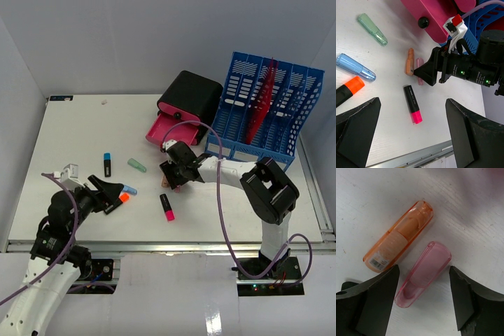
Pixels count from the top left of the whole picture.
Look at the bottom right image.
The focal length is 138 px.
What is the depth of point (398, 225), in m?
0.125
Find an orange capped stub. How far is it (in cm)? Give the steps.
Location: (400, 236)
Opposite edges: (370, 269), (429, 204)
Size in the image = sqrt((429 - 370)^2 + (269 - 204)^2) = 88 px
Real size ≈ 8.5 cm
Depth = focal length * real size / size in the image = 138 * 8.5 / 88 = 13.3 cm
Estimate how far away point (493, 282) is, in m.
0.153
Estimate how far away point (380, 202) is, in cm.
12.9
